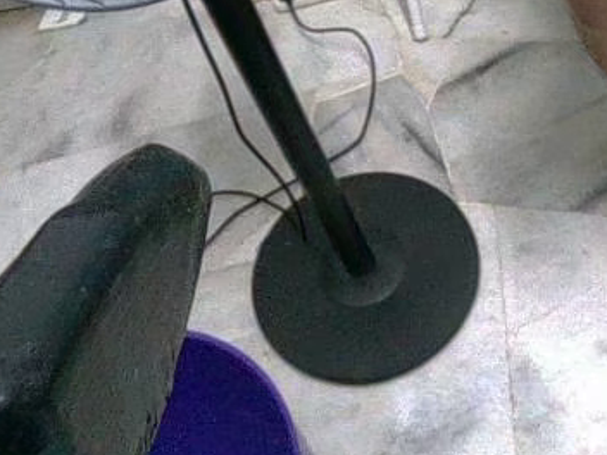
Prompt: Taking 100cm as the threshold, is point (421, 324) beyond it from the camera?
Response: No.

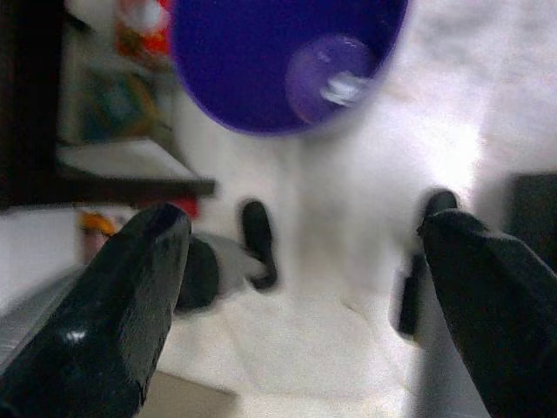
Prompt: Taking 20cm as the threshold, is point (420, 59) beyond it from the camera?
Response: Yes.

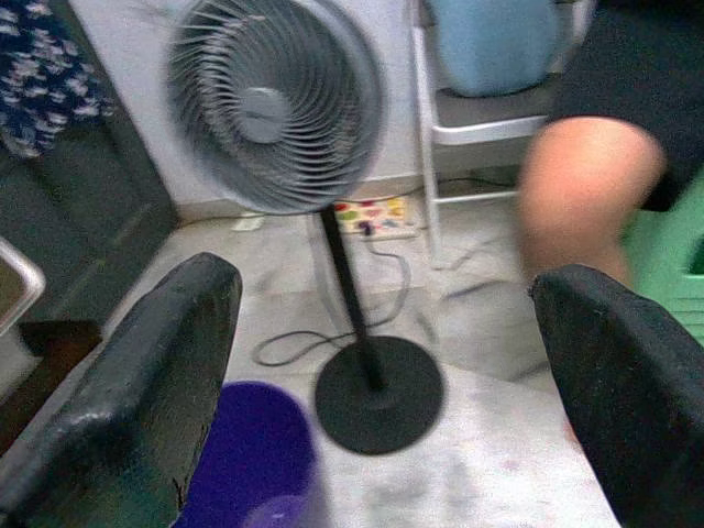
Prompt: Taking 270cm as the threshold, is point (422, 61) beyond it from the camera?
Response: No.

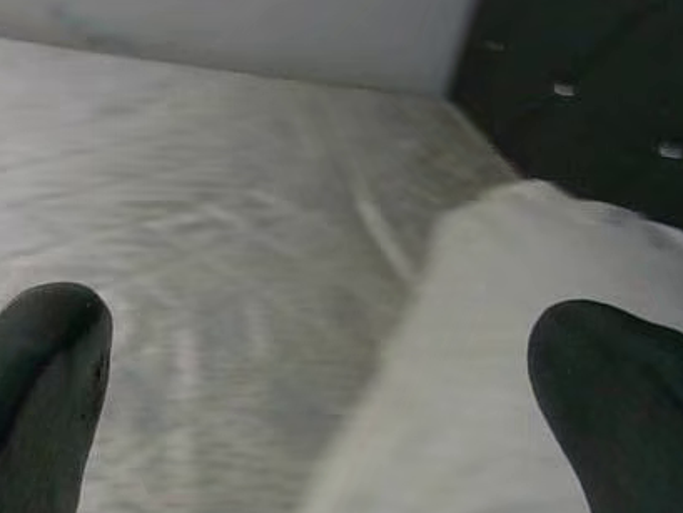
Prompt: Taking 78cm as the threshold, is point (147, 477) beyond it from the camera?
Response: No.

